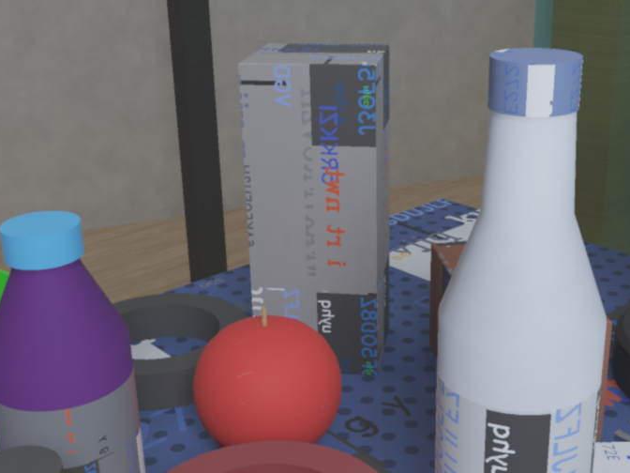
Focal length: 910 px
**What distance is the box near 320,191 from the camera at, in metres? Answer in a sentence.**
From the lens, the box near 320,191 is about 0.529 m away.

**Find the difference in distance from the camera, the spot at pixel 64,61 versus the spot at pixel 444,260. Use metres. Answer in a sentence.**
Relative to the camera, the spot at pixel 64,61 is deeper than the spot at pixel 444,260 by 2.057 m.

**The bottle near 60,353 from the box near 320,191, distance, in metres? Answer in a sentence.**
In the real scene, the bottle near 60,353 and the box near 320,191 are separated by 0.216 m, point to point.

